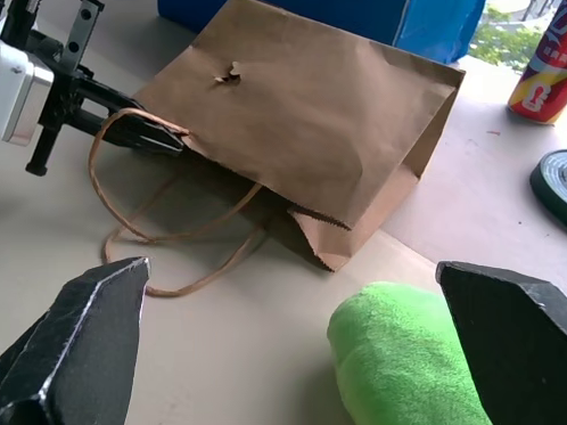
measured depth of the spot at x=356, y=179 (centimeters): 27.9
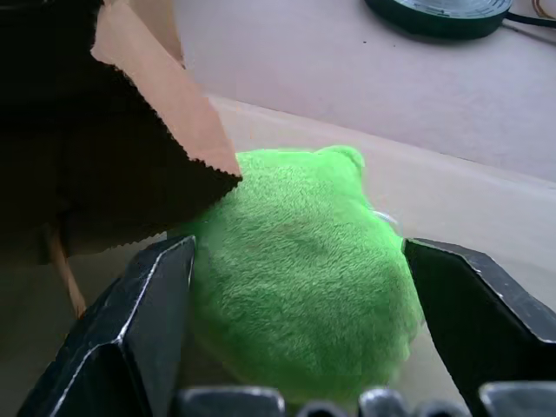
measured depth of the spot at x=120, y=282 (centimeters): 6.9
